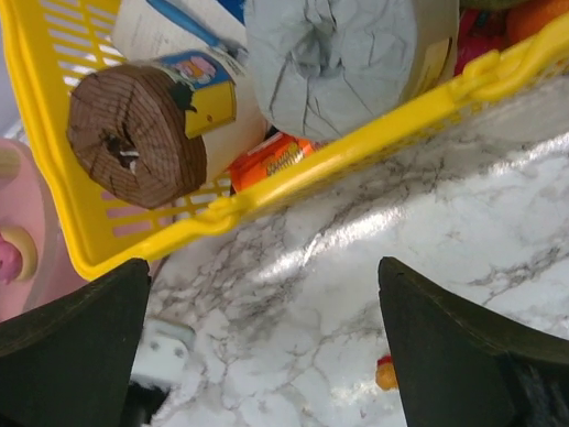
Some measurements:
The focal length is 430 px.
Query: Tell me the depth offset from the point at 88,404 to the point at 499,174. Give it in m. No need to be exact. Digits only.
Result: 0.30
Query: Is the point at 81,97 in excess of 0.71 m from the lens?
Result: No
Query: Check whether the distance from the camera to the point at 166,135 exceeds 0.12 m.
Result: Yes
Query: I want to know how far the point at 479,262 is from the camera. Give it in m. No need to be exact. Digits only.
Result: 0.41
